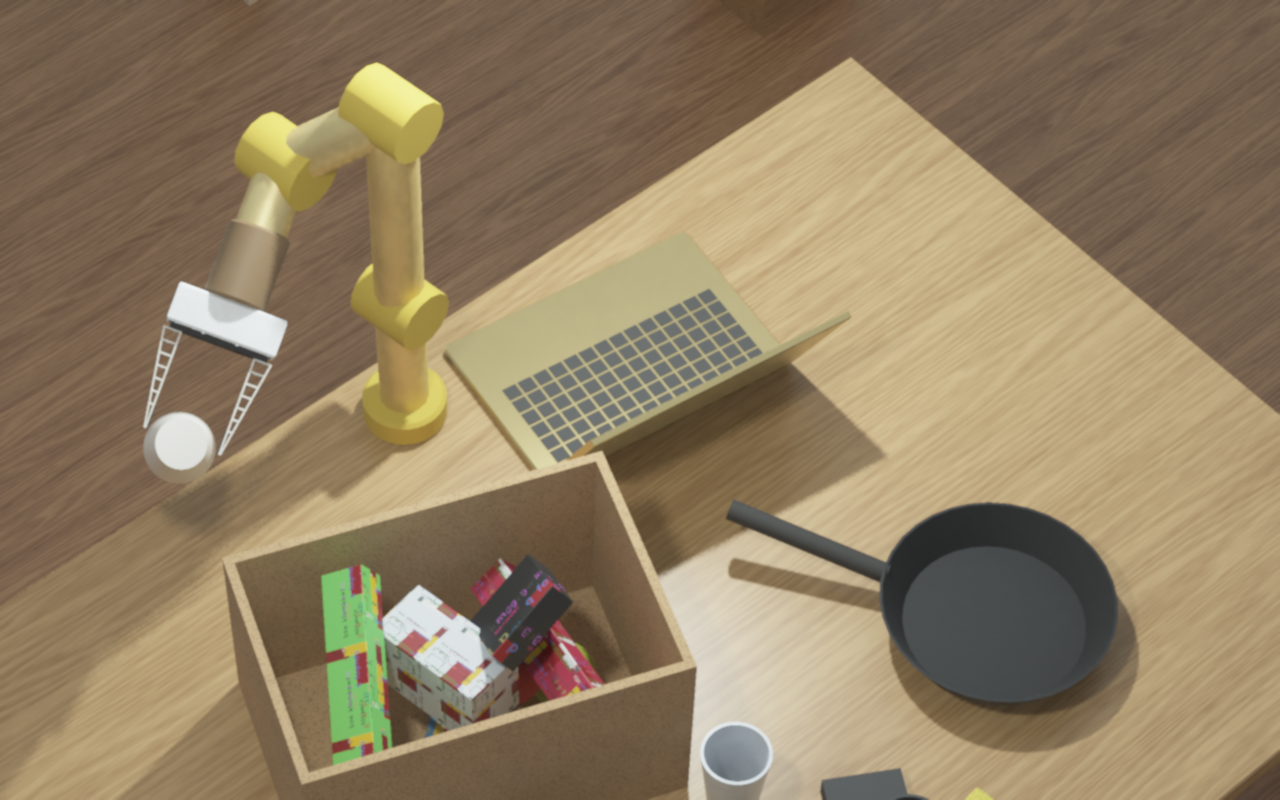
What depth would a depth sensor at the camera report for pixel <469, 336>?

It's about 3.58 m away.

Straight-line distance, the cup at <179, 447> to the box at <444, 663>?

Around 0.32 m.

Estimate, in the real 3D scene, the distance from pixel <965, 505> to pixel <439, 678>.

roughly 0.61 m

